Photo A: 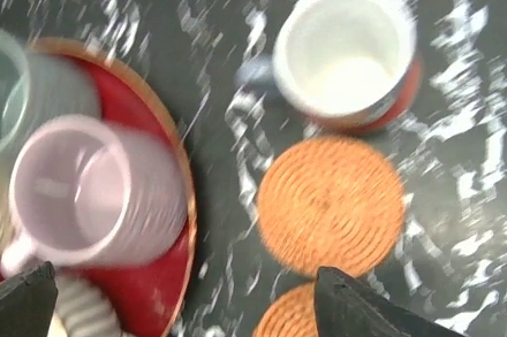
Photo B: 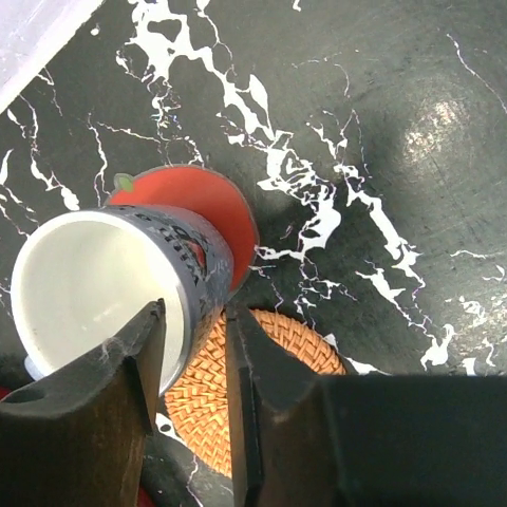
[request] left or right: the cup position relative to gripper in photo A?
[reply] left
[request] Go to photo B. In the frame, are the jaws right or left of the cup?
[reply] right
